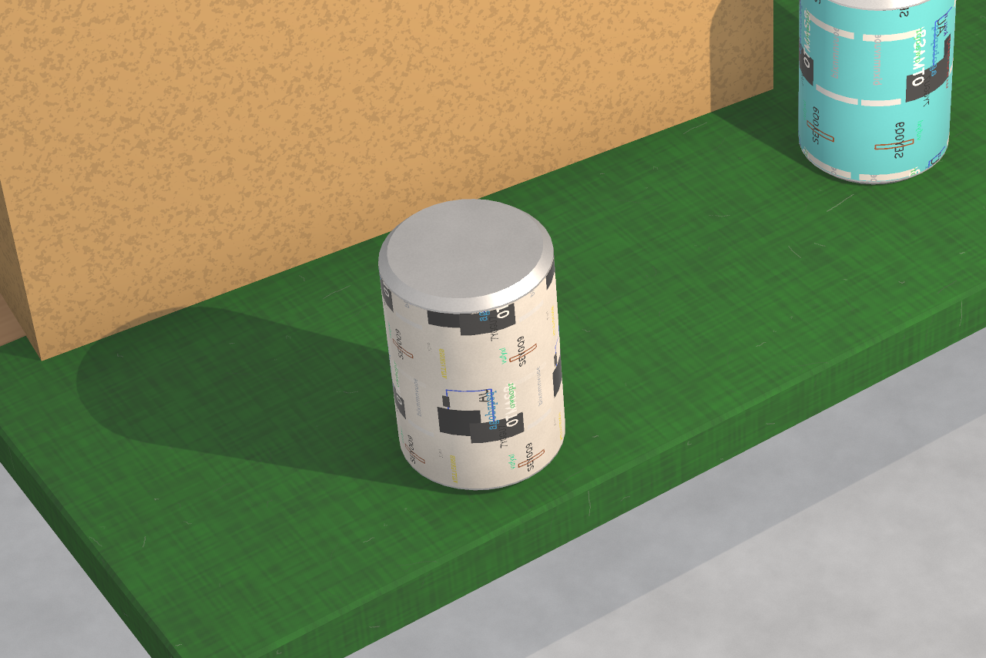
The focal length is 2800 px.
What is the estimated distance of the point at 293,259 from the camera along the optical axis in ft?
4.41

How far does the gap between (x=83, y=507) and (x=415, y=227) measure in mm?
196

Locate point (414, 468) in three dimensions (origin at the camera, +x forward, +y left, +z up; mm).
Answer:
(1227, 34, -61)

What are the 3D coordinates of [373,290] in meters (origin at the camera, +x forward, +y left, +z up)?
(1.329, 0.057, 0.018)

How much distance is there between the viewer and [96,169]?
1258 millimetres

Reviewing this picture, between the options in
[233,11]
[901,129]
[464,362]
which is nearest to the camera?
[464,362]

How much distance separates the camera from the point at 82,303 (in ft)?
4.26

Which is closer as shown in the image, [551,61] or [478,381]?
[478,381]

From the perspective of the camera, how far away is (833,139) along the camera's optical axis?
1.35 metres

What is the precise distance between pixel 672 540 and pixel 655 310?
999mm

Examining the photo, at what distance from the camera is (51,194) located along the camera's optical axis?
1254mm

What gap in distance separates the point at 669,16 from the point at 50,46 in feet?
1.06

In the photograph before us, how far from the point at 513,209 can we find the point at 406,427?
0.11 m

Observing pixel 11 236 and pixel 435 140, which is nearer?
pixel 11 236

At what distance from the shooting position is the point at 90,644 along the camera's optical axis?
223.9cm

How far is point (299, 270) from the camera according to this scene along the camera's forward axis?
1.34m

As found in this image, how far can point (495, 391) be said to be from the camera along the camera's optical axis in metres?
1.18
